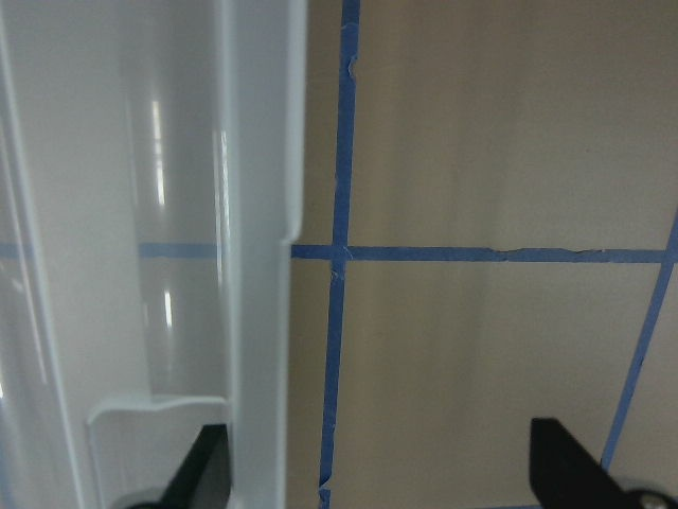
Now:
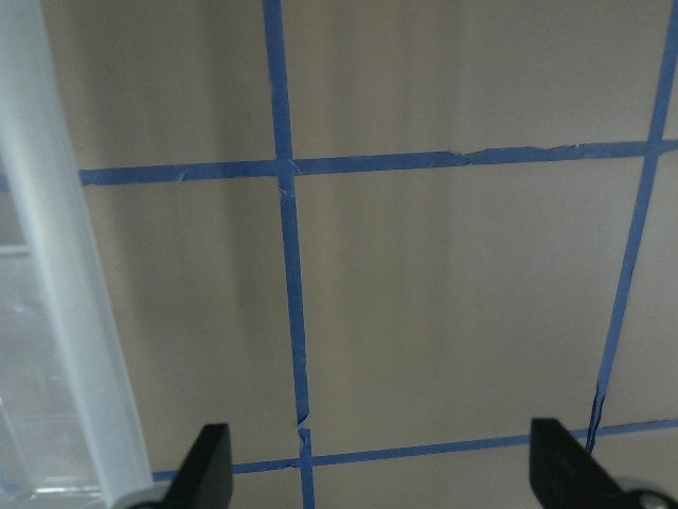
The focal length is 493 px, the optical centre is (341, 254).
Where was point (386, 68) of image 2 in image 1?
[441, 173]
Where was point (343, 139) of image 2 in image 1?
[395, 231]
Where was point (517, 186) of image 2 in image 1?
[546, 282]
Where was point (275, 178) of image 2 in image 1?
[329, 261]
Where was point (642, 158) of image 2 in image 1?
[659, 265]
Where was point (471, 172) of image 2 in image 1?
[507, 267]
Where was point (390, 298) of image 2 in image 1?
[420, 374]
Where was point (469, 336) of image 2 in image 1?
[489, 413]
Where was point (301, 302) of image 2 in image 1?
[337, 373]
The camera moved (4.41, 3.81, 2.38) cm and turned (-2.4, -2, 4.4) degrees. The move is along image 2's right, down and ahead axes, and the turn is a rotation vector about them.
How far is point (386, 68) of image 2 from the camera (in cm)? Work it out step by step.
In image 1: (441, 173)
Lens distortion: small
Corrected for the turn = (441, 173) rotated by (2.4, 2, -4.4) degrees = (452, 143)
Parallax in y = 143 − 68 = 75 px
Pixels from centre = 143 − 254 = -111 px
Depth = (focal length × move down − pixels from centre × move ahead) ÷ parallax = (493 × 3.81 − (-111) × 2.38) ÷ 75 = (1878.33 − (-264.18)) ÷ 75 = 2142.51 ÷ 75 = 28.6 cm
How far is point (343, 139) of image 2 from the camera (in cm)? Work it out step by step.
In image 1: (395, 231)
Lens distortion: small
Corrected for the turn = (395, 231) rotated by (2.4, 2, -4.4) degrees = (410, 205)
Parallax in x = 410 − 343 = 67 px
Pixels from centre = 410 − 341 = 69 px
Depth = (focal length × move right − pixels from centre × move ahead) ÷ parallax = (493 × 4.41 − 69 × 2.38) ÷ 67 = (2174.13 − 164.22) ÷ 67 = 2009.91 ÷ 67 = 30.0 cm
